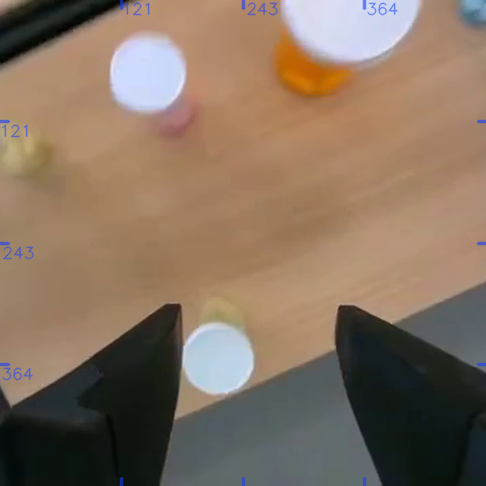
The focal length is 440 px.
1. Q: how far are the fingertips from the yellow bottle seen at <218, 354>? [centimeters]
5.7 centimetres
